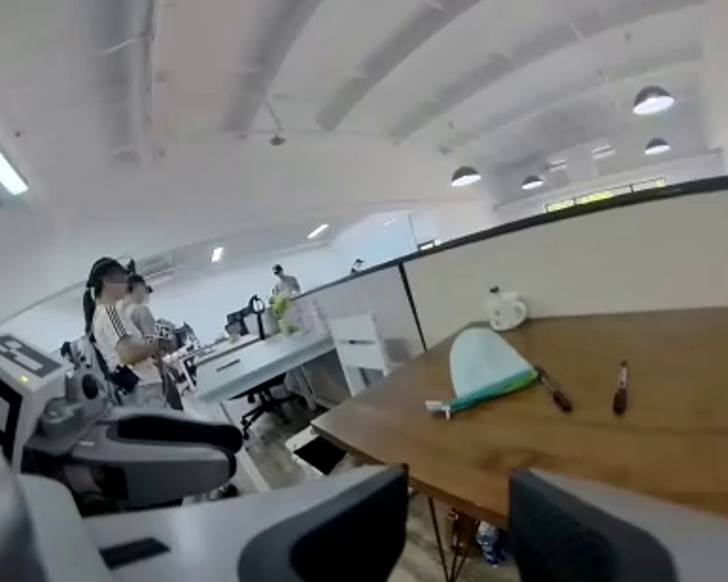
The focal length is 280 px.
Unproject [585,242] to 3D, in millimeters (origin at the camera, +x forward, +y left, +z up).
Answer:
(538, -507, 132)

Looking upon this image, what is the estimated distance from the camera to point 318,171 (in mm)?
4635

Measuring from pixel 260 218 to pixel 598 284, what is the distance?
14.744ft

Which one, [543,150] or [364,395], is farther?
[543,150]

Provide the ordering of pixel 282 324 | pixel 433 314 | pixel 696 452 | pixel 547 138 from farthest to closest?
pixel 547 138
pixel 282 324
pixel 433 314
pixel 696 452

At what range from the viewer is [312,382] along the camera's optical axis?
8.022 ft

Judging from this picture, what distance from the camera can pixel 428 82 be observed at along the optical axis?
3642mm

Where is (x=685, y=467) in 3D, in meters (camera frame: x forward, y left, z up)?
(0.117, -0.275, -0.157)

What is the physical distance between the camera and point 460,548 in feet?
2.216

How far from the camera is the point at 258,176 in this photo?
427.5 centimetres

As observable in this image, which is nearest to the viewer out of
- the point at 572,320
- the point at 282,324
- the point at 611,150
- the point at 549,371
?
the point at 549,371

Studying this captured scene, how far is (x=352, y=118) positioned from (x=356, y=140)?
0.527 metres

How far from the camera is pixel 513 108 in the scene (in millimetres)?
4109

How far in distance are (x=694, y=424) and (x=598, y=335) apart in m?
0.326

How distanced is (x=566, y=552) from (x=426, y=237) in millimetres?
6217

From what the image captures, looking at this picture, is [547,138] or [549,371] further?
[547,138]

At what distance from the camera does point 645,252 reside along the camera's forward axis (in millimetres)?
423

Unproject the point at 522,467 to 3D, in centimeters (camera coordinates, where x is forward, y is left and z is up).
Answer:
(23.4, -15.8, -18.9)

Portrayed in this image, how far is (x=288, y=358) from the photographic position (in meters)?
1.404

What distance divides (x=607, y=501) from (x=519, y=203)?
22.391 feet

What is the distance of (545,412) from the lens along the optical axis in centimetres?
30.2

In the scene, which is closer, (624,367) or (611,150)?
(624,367)

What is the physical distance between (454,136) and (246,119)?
358.5 centimetres
